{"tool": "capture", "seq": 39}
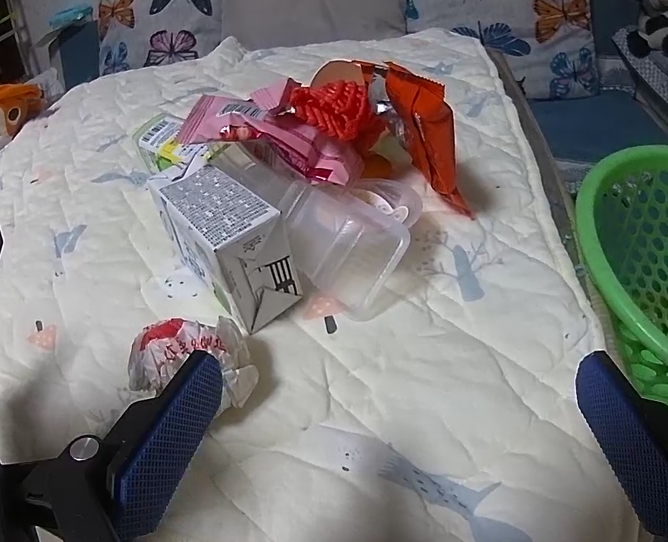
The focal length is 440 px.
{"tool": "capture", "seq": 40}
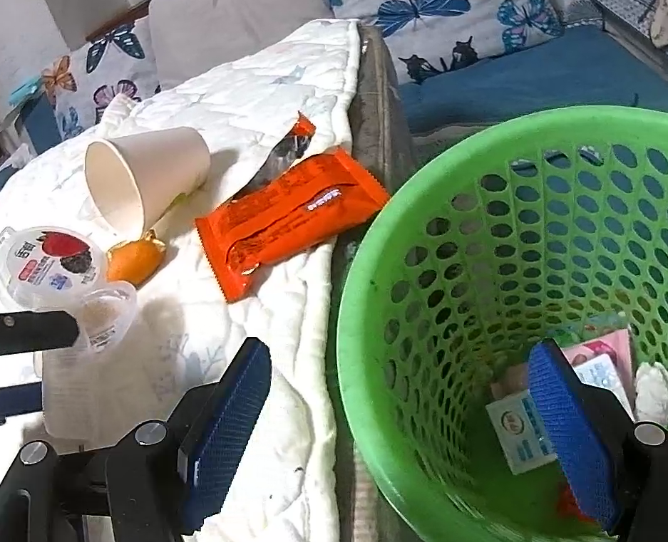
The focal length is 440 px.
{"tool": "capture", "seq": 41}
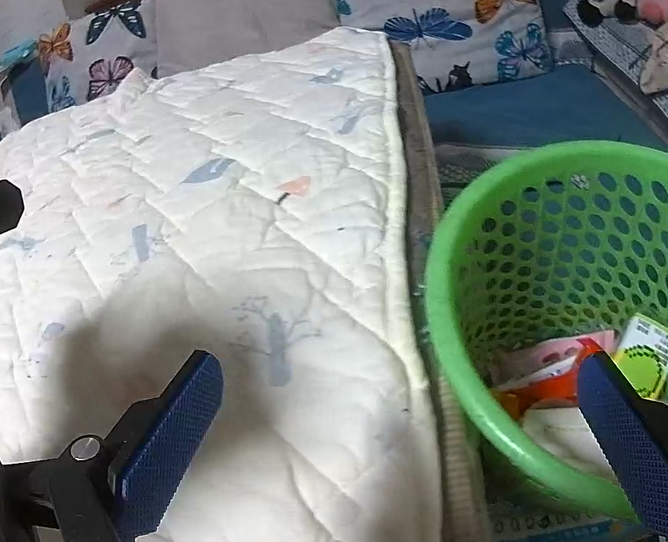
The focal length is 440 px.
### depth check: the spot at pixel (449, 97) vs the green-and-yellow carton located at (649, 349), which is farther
the spot at pixel (449, 97)

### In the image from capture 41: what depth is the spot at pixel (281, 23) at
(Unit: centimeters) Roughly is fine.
~105 cm

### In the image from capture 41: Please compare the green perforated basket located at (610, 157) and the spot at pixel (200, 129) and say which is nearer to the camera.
the green perforated basket located at (610, 157)

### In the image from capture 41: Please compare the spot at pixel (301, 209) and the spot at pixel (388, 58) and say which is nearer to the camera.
the spot at pixel (301, 209)

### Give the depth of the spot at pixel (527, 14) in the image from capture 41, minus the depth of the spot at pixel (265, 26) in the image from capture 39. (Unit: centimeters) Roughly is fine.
-18 cm

